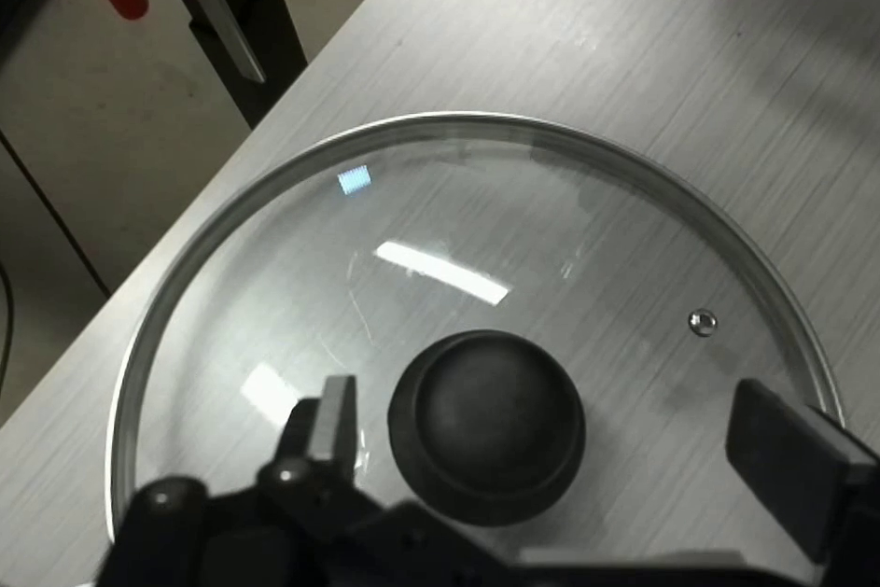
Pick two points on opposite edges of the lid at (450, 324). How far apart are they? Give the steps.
Real span ≈ 24.2 cm
Endpoints: (169, 272), (836, 397)
Span in the image = √((836 − 169)² + (397 − 272)²) = 679 px
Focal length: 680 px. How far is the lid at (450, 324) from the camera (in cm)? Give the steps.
Depth = focal length × real span ÷ span in the image = 680 × 24.2 ÷ 679 = 24.2 cm
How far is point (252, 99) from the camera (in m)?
0.616
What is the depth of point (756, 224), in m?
0.259
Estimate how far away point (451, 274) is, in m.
0.262
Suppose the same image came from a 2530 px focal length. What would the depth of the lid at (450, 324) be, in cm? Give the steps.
Depth = focal length × real span ÷ span in the image = 2530 × 24.2 ÷ 679 = 90.2 cm
